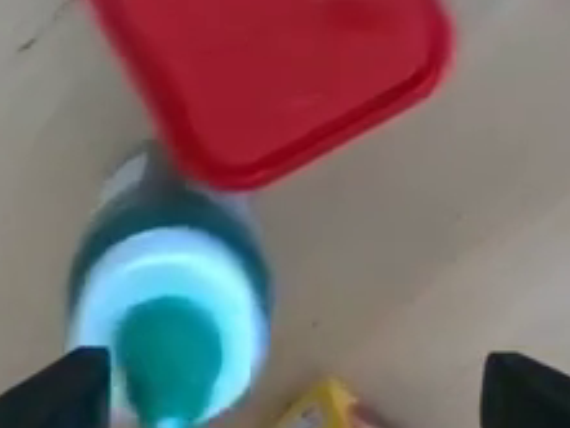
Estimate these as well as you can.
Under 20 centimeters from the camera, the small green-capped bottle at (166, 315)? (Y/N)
Y
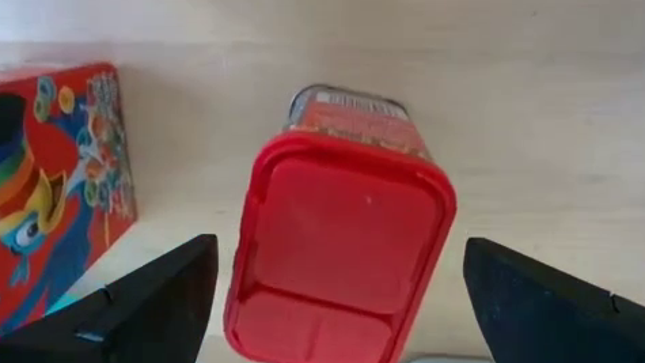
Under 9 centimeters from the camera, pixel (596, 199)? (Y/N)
N
